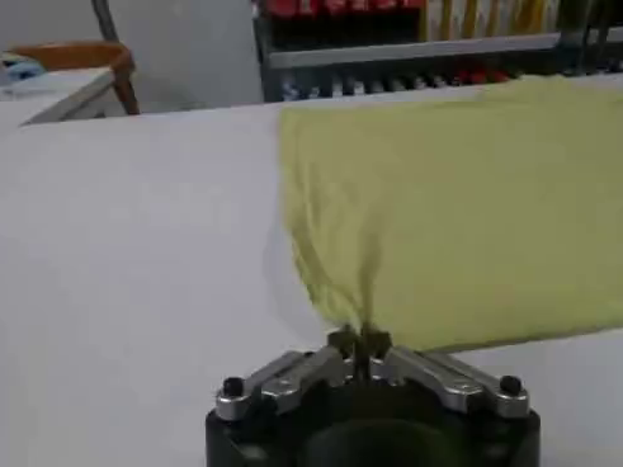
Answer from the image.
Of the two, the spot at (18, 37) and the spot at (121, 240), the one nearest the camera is the spot at (121, 240).
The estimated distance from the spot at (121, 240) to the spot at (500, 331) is 28 cm.
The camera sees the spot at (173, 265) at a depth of 30 cm.
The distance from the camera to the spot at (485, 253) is 28 cm.
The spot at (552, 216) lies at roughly 31 cm from the camera.
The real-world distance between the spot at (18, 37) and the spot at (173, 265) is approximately 195 cm.
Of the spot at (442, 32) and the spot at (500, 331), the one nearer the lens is the spot at (500, 331).
